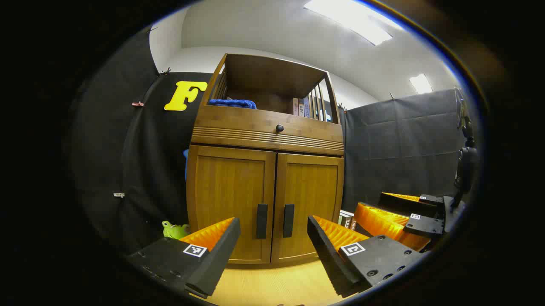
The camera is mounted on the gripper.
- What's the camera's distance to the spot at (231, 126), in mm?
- The camera is 433 mm from the spot at (231, 126).
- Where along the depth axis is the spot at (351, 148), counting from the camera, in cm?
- Somewhere near 124.0 cm.
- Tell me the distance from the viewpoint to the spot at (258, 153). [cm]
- About 43.9 cm.
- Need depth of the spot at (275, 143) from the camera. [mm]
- Approximately 456 mm.
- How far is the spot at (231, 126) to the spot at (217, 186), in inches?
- Around 9.0 in, point to point.
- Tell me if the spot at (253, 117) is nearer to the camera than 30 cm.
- No
